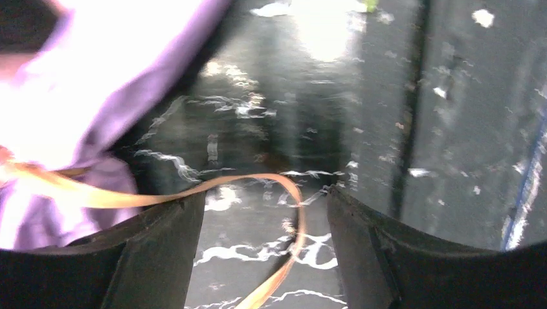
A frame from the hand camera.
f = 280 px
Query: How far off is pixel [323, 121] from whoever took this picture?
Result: 5.5in.
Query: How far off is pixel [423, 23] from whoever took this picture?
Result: 5.0in.
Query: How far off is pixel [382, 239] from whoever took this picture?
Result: 3.1in.
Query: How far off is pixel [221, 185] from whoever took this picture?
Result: 5.9in.
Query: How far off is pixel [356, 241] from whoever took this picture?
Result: 3.9in.
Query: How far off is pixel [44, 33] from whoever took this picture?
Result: 3.9in.
